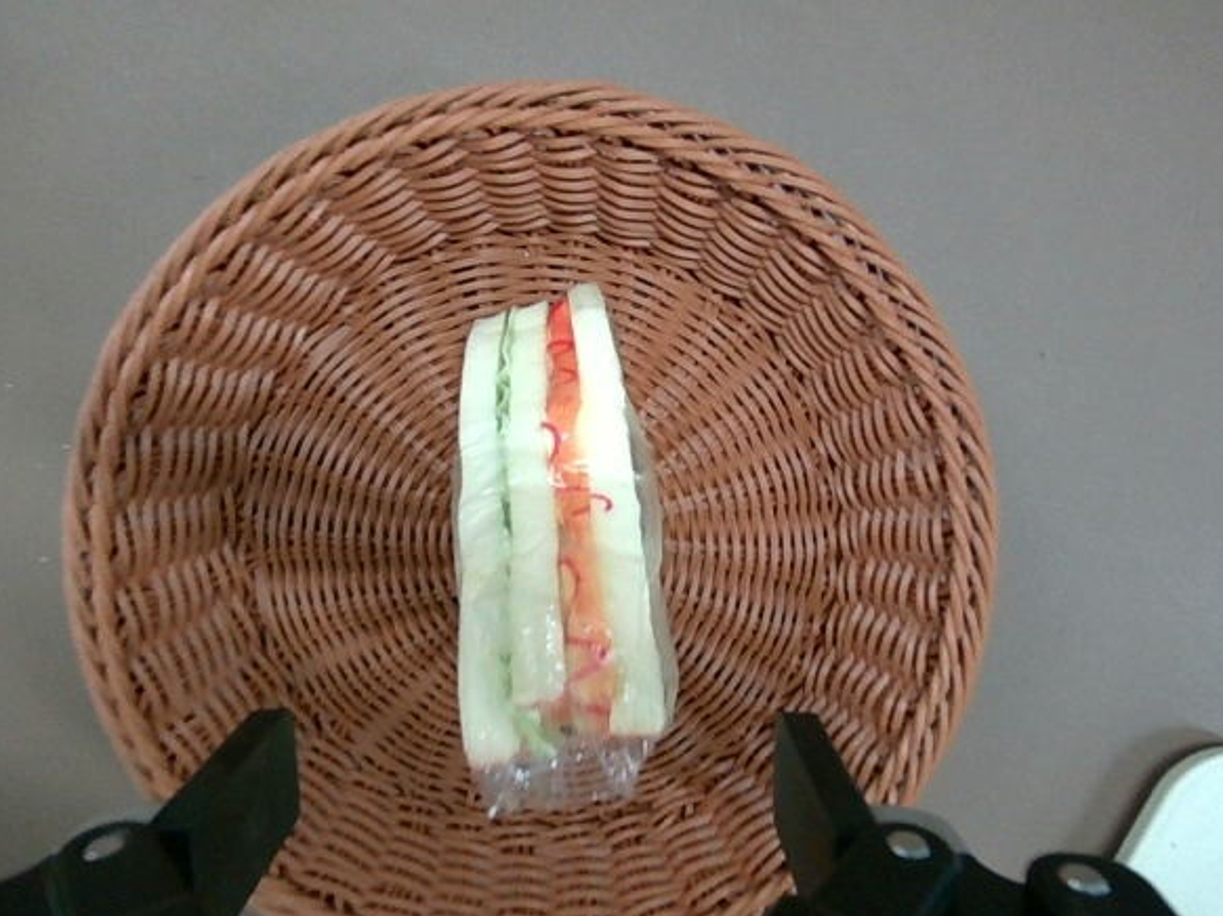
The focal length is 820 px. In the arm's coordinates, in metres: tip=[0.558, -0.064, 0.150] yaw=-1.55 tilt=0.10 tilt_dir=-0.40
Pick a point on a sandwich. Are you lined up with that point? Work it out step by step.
Sandwich: pixel (553, 551)
Where the gripper would land: (544, 695)
Offset right in the image: about 0.003 m
Offset up in the image: about 0.029 m
Image right, in the arm's axes = (cos(yaw), sin(yaw)) = (cos(-1.55), sin(-1.55)) = (0.021, -1.000)
Image up, in the arm's axes = (-sin(yaw), cos(yaw)) = (1.000, 0.021)
Move = offset right * image right + offset up * image up = 0.003 * (0.021, -1.000) + 0.029 * (1.000, 0.021) = (0.029, -0.002) m
Goal = tip + move = (0.558, -0.064) + (0.029, -0.002) = (0.587, -0.066) m
Length of the move = sqrt(0.029^2 + (-0.002)^2) = 0.029 m
Lined up (within 0.02 m)? 0.029 >= 0.02, so no
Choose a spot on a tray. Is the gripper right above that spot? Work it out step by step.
Tray: pixel (1207, 851)
Where the gripper would land: (544, 695)
Offset right in the image: about 0.266 m
Offset up in the image: about -0.123 m
Image right, in the arm's axes = (cos(yaw), sin(yaw)) = (cos(-1.55), sin(-1.55)) = (0.021, -1.000)
Image up, in the arm's axes = (-sin(yaw), cos(yaw)) = (1.000, 0.021)
Move = offset right * image right + offset up * image up = 0.266 * (0.021, -1.000) + (-0.123) * (1.000, 0.021) = (-0.117, -0.269) m
Goal = tip + move = (0.558, -0.064) + (-0.117, -0.269) = (0.441, -0.333) m
Length of the move = sqrt((-0.117)^2 + (-0.269)^2) = 0.293 m
Lined up (within 0.02 m)? 0.293 >= 0.02, so no
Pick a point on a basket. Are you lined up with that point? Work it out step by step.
Basket: pixel (196, 494)
Where the gripper would land: (544, 695)
Offset right in the image: about -0.120 m
Offset up in the image: about 0.037 m
Image right, in the arm's axes = (cos(yaw), sin(yaw)) = (cos(-1.55), sin(-1.55)) = (0.021, -1.000)
Image up, in the arm's axes = (-sin(yaw), cos(yaw)) = (1.000, 0.021)
Move = offset right * image right + offset up * image up = -0.120 * (0.021, -1.000) + 0.037 * (1.000, 0.021) = (0.034, 0.121) m
Goal = tip + move = (0.558, -0.064) + (0.034, 0.121) = (0.592, 0.057) m
Length of the move = sqrt(0.034^2 + 0.121^2) = 0.126 m
Lined up (within 0.02 m)? 0.126 >= 0.02, so no
